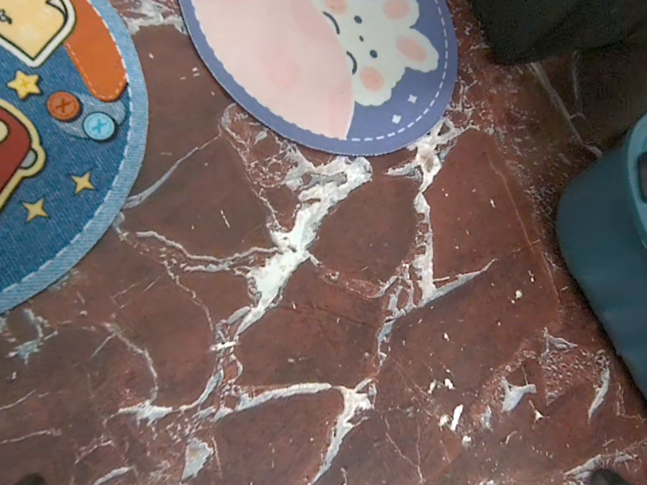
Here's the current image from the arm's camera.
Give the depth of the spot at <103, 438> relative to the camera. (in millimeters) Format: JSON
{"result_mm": 207}
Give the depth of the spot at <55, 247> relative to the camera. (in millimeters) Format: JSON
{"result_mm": 214}
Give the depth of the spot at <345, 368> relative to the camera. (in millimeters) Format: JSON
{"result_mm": 253}
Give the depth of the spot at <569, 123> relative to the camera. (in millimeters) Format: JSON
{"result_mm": 366}
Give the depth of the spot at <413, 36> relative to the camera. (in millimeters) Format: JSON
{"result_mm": 325}
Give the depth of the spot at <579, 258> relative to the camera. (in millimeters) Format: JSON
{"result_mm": 303}
